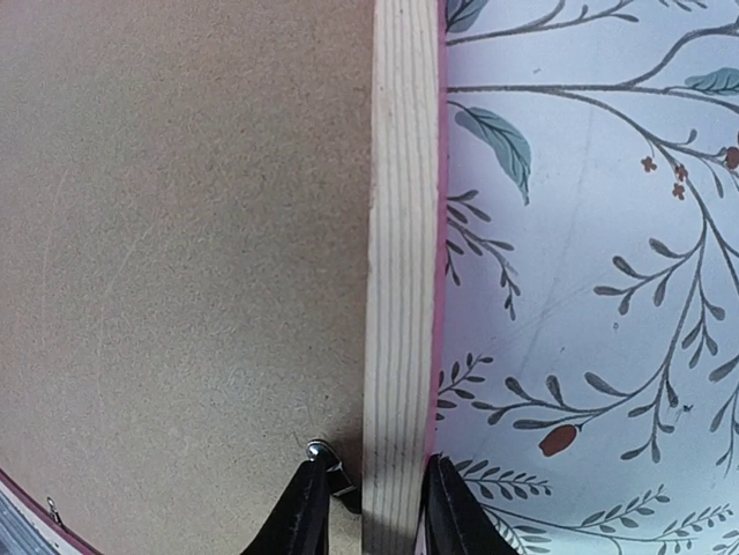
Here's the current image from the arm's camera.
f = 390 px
viewer distance to pixel (677,365) ... 8.0 centimetres
viewer distance to pixel (411,27) ... 8.1 centimetres
viewer distance to pixel (200,283) ... 10.7 centimetres
viewer distance to pixel (76,257) ... 12.2 centimetres
viewer distance to pixel (686,345) ... 7.9 centimetres
viewer distance to pixel (117,310) ... 11.8 centimetres
pixel (597,208) depth estimate ... 8.4 centimetres
straight-line distance pixel (686,345) to pixel (76,257) ... 20.2 centimetres
